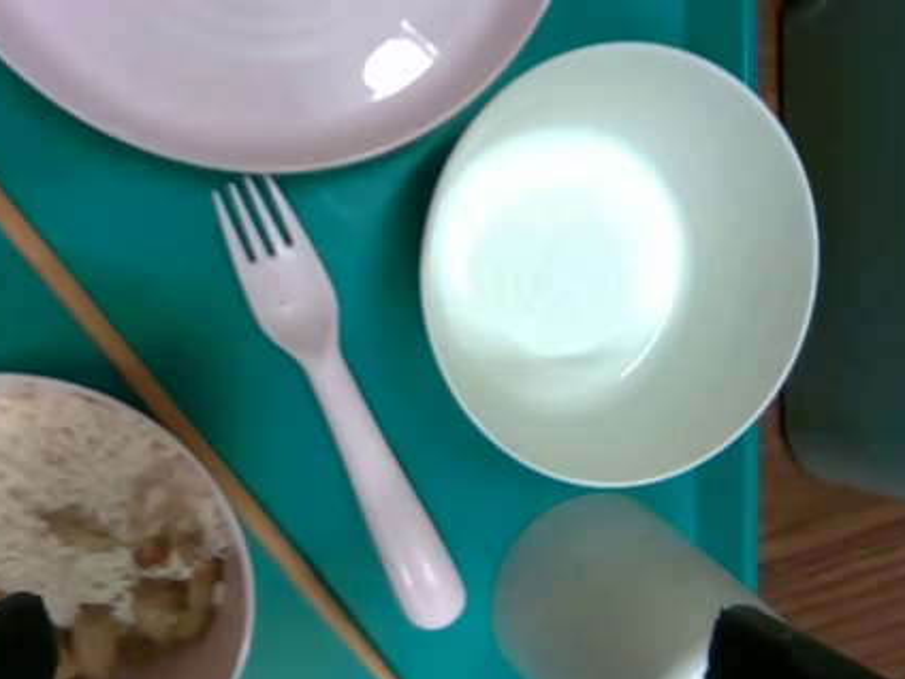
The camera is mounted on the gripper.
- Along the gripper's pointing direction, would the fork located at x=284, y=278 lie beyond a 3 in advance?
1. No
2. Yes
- 2
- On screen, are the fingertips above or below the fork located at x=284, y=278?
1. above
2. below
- 2
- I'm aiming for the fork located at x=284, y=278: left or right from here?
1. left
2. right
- 1
